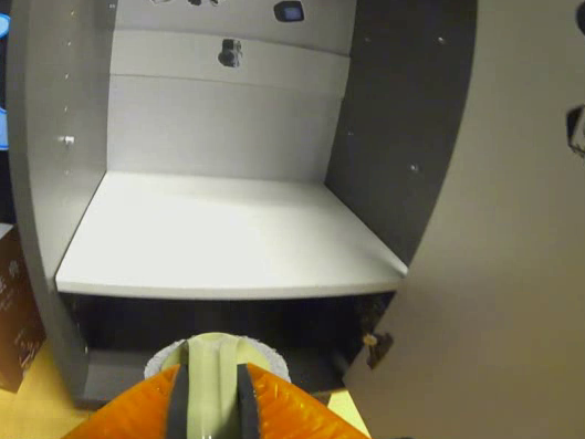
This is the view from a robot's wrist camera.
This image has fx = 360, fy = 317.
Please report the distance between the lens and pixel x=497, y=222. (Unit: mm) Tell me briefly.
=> Pixel x=497, y=222 lies at roughly 255 mm from the camera.
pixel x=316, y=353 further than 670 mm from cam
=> no
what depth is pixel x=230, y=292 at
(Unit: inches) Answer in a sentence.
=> The estimated depth of pixel x=230, y=292 from the camera is 11.8 in.
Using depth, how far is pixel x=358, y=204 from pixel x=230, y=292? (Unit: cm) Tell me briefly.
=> The distance separating pixel x=358, y=204 and pixel x=230, y=292 is roughly 27.2 cm.
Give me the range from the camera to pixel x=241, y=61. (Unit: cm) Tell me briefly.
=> From the lens, pixel x=241, y=61 is about 46.7 cm away.
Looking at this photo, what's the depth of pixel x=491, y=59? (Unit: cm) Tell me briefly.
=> The z-distance from the camera to pixel x=491, y=59 is 24.2 cm.
